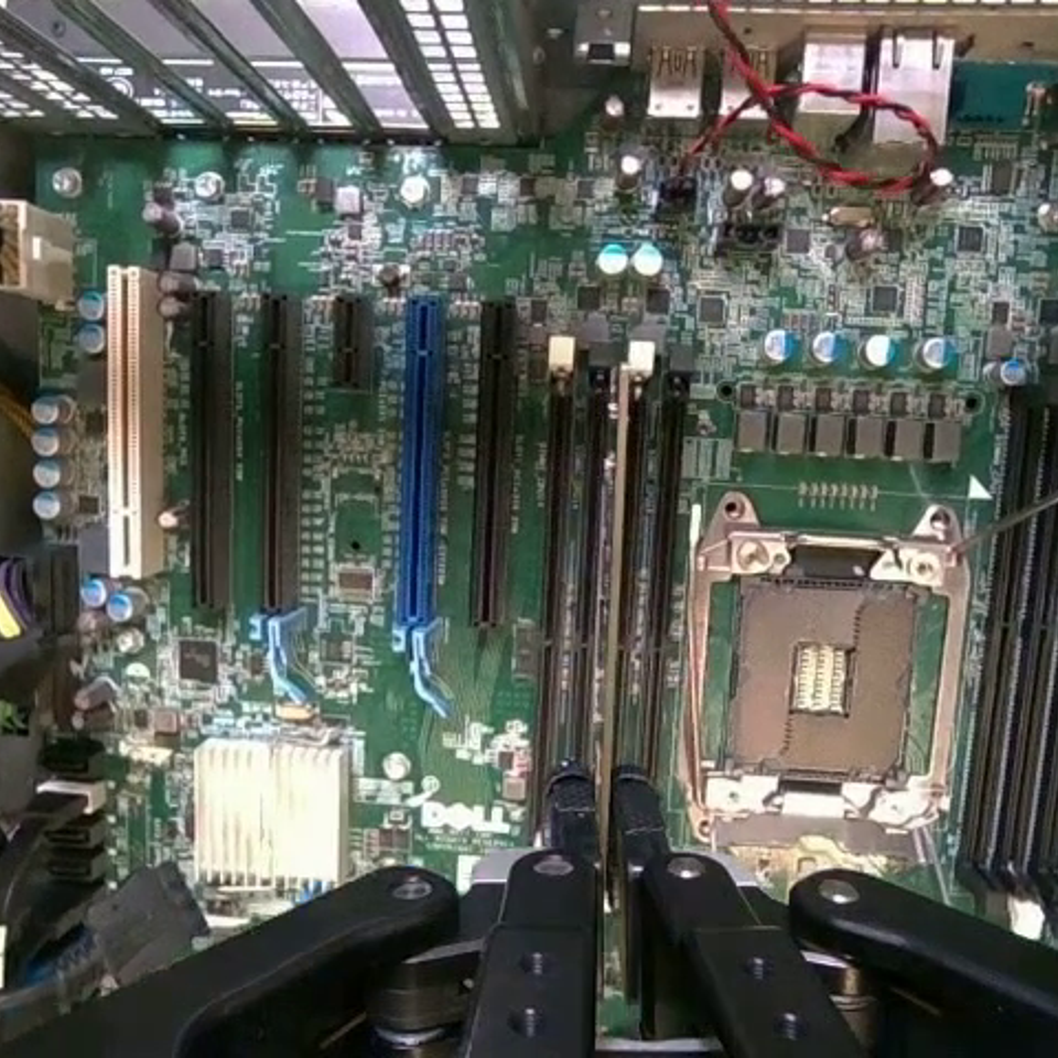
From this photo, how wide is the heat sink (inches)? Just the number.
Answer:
1.8
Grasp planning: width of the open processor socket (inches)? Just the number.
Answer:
3.0
